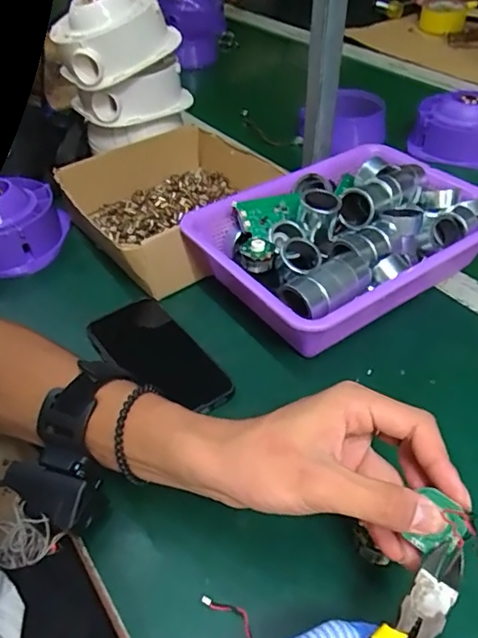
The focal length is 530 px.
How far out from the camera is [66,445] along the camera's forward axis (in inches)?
13.61

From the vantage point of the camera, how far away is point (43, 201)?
1.935 feet

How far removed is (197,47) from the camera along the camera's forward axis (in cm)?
97.2

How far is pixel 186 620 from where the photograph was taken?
31.4 centimetres

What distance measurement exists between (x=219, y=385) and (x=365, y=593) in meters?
0.188

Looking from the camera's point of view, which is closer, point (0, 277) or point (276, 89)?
point (0, 277)

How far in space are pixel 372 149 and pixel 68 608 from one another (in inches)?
21.72

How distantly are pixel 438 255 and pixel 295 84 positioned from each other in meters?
0.925

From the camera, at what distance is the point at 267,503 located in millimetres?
285

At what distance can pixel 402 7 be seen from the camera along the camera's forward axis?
1051mm

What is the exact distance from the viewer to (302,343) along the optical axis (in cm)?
42.6

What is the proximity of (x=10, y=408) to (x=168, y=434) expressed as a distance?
0.431 ft

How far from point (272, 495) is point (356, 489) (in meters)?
0.044

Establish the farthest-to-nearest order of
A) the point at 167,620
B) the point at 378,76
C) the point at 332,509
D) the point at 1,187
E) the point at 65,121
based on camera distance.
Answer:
the point at 378,76, the point at 65,121, the point at 1,187, the point at 167,620, the point at 332,509

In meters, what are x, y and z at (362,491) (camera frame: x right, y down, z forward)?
(0.063, 0.088, 0.270)

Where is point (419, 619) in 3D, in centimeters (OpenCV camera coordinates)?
(8.8, 14.6, 25.7)

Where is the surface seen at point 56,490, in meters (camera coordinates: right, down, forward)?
(-0.118, 0.111, 0.345)

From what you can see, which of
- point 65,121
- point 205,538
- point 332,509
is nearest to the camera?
point 332,509

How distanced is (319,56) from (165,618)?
1.619 ft

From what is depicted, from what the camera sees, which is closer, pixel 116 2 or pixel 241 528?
pixel 241 528

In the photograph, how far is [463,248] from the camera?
488mm

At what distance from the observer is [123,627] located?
0.314 metres

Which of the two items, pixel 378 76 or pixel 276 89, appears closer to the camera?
pixel 378 76
